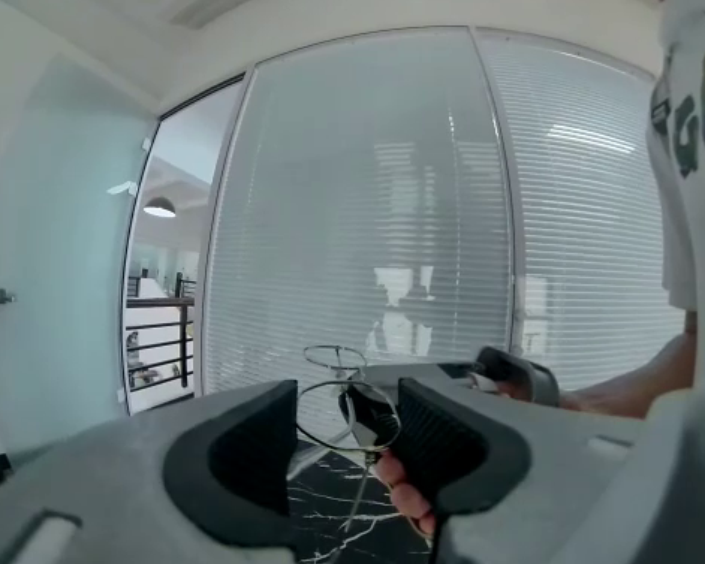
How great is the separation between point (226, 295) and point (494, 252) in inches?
36.83

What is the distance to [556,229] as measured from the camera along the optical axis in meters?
0.524

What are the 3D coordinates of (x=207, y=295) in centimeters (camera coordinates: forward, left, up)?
(83.8, 59.8, -5.9)

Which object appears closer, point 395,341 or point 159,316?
point 395,341

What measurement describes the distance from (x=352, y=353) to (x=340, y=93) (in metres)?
0.962

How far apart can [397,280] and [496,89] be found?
78.5cm

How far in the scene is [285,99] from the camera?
2.617ft

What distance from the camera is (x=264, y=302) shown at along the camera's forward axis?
2.518ft

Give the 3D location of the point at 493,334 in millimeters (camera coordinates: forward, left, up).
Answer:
(571, -394, -149)

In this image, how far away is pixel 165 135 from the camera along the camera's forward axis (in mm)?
1212

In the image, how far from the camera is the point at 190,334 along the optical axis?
1970mm

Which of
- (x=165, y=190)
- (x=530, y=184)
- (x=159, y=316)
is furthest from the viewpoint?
(x=165, y=190)

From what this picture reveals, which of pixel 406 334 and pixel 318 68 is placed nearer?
pixel 406 334

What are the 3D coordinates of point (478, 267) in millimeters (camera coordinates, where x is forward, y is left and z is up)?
(590, -354, 41)

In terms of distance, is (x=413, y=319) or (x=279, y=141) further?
(x=279, y=141)

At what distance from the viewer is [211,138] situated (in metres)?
1.309

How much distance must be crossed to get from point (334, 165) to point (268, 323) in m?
0.597

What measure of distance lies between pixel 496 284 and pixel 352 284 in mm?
417

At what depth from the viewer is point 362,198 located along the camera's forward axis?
687 mm

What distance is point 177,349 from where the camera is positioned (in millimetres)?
1949

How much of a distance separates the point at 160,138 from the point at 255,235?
1.444 meters

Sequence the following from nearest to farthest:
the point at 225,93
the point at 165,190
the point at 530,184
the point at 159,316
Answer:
the point at 530,184 → the point at 225,93 → the point at 159,316 → the point at 165,190

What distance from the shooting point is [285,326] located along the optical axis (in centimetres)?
74.2
